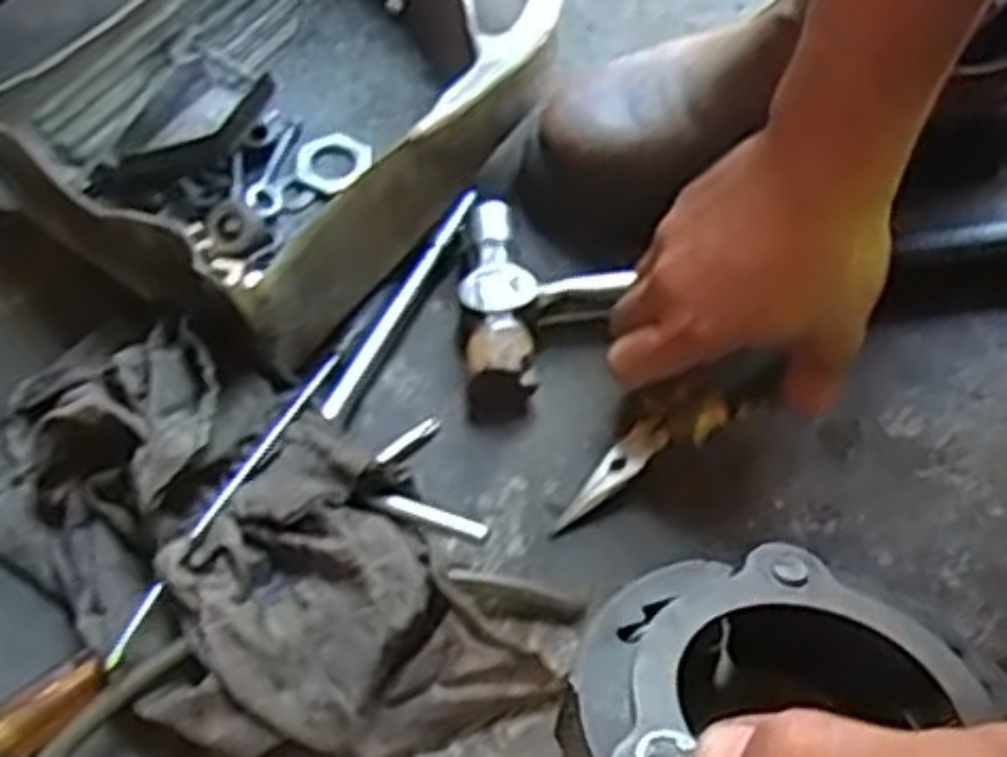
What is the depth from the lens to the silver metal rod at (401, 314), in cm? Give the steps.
Edges: (472, 190), (326, 419)
Real size across the view ≈ 14.0 cm
Size in the image = √((472 − 326)² + (419 − 190)²) = 272 px
Focal length ≈ 1180 px
Depth = focal length × real size / size in the image = 1180 × 14.0 / 272 = 60.7 cm
